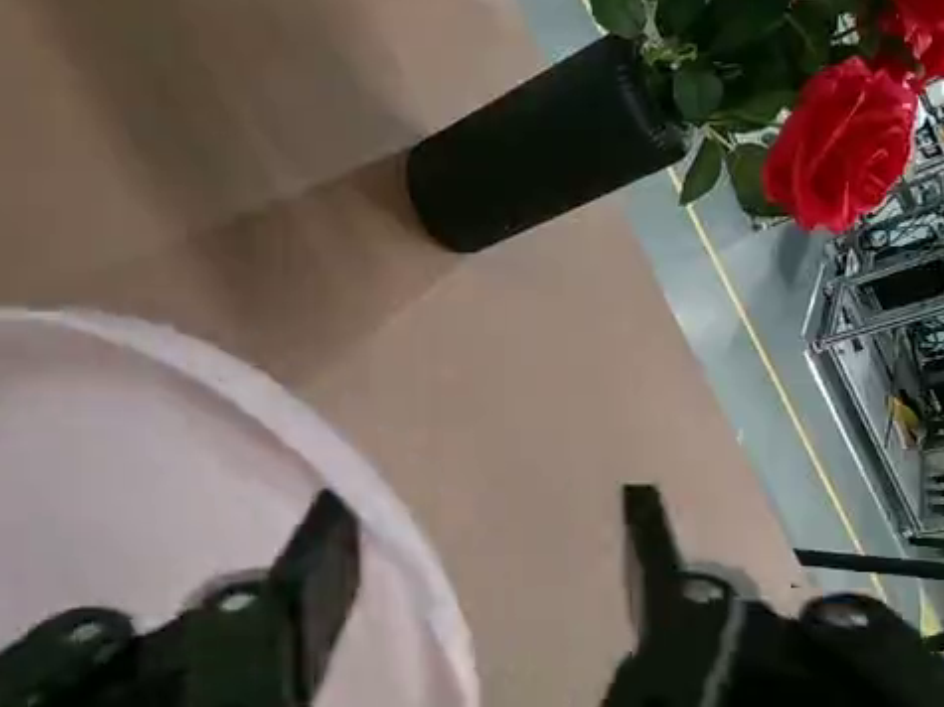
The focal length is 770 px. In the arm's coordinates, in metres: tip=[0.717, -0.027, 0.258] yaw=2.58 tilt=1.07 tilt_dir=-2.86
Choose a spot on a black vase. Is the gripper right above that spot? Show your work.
Black vase: pixel (579, 134)
Where the gripper would land: (3, 628)
Offset right in the image: about 0.181 m
Offset up in the image: about 0.291 m
Image right, in the arm's axes = (cos(yaw), sin(yaw)) = (cos(2.58), sin(2.58)) = (-0.846, 0.533)
Image up, in the arm's axes = (-sin(yaw), cos(yaw)) = (-0.533, -0.846)
Move = offset right * image right + offset up * image up = 0.181 * (-0.846, 0.533) + 0.291 * (-0.533, -0.846) = (-0.308, -0.150) m
New position = tip + move = (0.717, -0.027) + (-0.308, -0.150) = (0.409, -0.177) m
Distance to move = sqrt((-0.308)^2 + (-0.150)^2) = 0.343 m
Lined up (within 0.02 m)? 0.343 >= 0.02, so no
